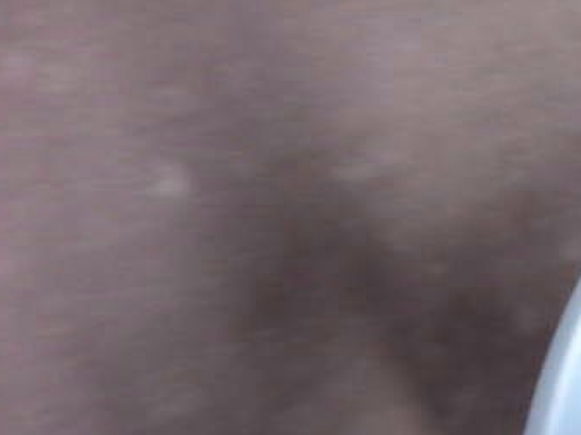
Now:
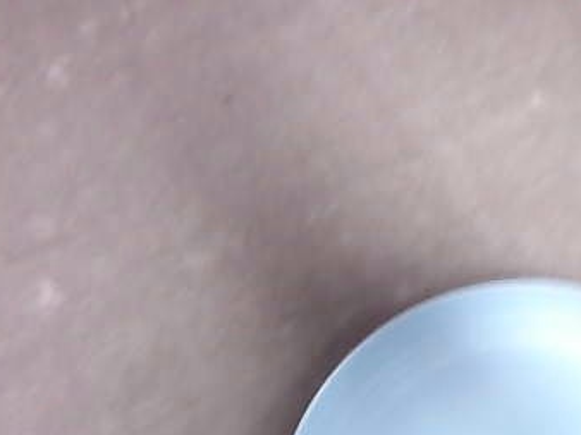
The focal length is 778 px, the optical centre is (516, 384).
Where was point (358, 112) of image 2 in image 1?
[551, 29]
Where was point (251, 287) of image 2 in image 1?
[413, 212]
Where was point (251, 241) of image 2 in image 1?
[417, 158]
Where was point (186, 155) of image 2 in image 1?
[353, 44]
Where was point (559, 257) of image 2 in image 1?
out of view
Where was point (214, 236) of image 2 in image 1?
[376, 144]
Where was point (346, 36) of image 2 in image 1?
out of view
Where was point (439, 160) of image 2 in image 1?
out of view
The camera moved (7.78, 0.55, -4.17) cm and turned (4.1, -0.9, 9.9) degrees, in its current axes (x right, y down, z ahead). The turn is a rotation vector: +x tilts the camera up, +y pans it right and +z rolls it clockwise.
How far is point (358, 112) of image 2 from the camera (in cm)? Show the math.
In image 1: (551, 29)
Lens distortion: small
Corrected for the turn = (551, 29) rotated by (-4.1, 0.9, -9.9) degrees = (507, 92)
Parallax in x = 507 - 358 = 149 px
Pixels from centre = 507 - 516 = -9 px
Depth = (focal length * move right - pixels from centre * move ahead) / parallax = (778 * 7.78 - (-9) * (-4.17)) / 149 = (6052.84 - 37.53) / 149 = 6015.31 / 149 = 40.4 cm
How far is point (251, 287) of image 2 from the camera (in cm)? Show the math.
In image 1: (413, 212)
Lens distortion: small
Corrected for the turn = (413, 212) rotated by (-4.1, 0.9, -9.9) degrees = (404, 288)
Parallax in x = 404 - 251 = 153 px
Pixels from centre = 404 - 516 = -112 px
Depth = (focal length * move right - pixels from centre * move ahead) / parallax = (778 * 7.78 - (-112) * (-4.17)) / 153 = (6052.84 - 467.04) / 153 = 5585.8 / 153 = 36.5 cm
